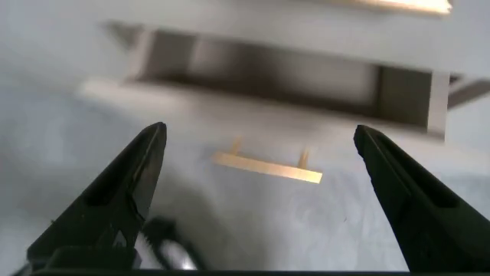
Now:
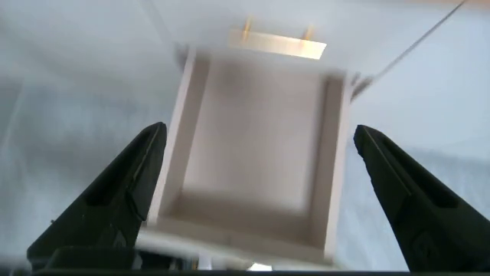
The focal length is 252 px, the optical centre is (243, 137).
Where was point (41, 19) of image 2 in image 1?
out of view
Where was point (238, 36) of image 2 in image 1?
out of view
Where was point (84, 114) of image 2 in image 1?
[50, 117]
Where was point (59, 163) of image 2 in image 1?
[17, 177]
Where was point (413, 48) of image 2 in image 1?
out of view
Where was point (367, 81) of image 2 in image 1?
[474, 84]
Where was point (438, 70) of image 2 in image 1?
out of view
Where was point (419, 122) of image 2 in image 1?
out of view
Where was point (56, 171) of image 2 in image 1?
[13, 187]
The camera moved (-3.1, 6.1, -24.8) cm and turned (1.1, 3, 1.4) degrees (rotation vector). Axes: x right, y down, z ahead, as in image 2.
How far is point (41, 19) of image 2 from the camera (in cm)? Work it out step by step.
In image 1: out of view, so can't triangulate
Depth by eye ≈ 47.3 cm
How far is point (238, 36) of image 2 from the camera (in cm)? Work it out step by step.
In image 1: out of view, so can't triangulate
Depth by eye ≈ 43.1 cm
